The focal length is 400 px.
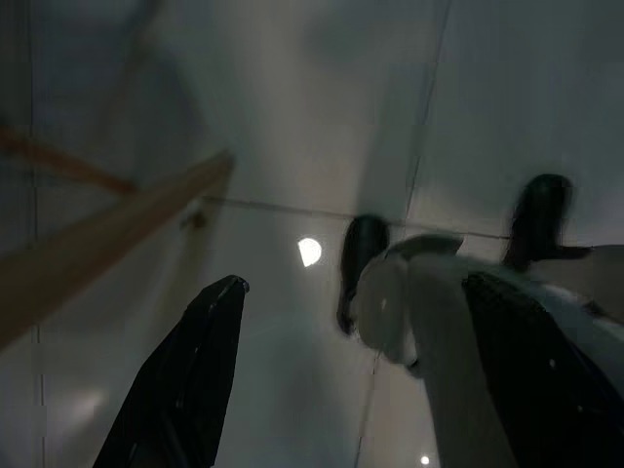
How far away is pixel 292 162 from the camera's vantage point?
0.56 m

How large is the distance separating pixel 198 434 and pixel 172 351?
17mm

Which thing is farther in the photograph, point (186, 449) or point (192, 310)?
point (192, 310)

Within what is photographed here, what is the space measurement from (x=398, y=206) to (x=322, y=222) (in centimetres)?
11.2

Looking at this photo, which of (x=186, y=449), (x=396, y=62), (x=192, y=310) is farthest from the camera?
(x=396, y=62)

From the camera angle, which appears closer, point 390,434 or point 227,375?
point 227,375

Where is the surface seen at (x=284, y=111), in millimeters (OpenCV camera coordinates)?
(-45, -167, 548)

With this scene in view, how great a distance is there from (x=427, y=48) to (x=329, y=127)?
0.17 meters

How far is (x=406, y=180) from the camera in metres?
0.57

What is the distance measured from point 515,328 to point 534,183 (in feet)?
1.82

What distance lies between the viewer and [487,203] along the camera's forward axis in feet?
1.89

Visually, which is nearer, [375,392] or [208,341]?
[208,341]

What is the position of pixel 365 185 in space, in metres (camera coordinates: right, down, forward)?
(0.069, -0.067, 0.568)

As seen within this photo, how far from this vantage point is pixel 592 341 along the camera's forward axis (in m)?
0.08

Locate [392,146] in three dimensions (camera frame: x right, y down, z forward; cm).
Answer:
(10.6, -12.0, 55.7)

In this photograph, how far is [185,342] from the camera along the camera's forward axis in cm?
8.0

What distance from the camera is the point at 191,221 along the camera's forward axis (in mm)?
582

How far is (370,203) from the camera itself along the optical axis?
57.2 centimetres

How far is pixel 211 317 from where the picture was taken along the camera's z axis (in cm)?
8.5

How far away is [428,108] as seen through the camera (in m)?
0.55

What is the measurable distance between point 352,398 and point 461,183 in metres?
0.38

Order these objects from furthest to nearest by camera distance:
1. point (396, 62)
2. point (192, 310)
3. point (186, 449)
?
1. point (396, 62)
2. point (192, 310)
3. point (186, 449)

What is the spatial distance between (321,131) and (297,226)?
14.0 centimetres
